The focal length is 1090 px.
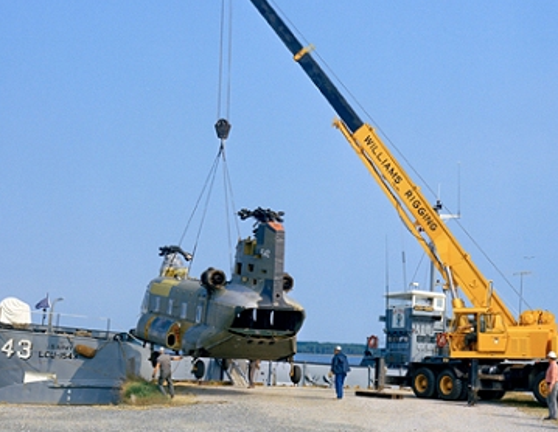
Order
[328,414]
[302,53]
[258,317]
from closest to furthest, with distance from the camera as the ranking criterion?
[328,414], [258,317], [302,53]

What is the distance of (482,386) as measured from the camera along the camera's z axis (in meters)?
34.9

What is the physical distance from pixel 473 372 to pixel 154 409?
473 inches

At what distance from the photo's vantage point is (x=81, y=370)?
31.8m

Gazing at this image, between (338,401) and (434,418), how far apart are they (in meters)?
5.80

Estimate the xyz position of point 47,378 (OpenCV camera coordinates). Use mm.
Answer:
(-6658, 4672, 31558)

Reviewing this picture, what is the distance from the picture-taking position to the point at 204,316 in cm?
3208

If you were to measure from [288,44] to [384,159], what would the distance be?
5.25 m

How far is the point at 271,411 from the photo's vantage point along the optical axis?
2659 centimetres

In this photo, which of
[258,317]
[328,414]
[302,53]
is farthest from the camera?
[302,53]

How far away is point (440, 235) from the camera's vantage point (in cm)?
3706

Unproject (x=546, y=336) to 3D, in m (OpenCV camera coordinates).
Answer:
(8.38, 3.78, 34.16)

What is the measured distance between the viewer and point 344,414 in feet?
88.1

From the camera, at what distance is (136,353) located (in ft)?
106

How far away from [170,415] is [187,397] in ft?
23.1

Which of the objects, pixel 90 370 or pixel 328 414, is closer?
pixel 328 414

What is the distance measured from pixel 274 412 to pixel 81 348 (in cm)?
793

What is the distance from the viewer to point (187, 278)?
3415 centimetres

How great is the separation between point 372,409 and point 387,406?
65.0 inches

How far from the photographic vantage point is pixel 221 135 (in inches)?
1329

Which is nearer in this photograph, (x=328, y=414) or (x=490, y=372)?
(x=328, y=414)

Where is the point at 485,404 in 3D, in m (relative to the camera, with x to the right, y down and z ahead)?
(6.40, 5.84, 33.76)
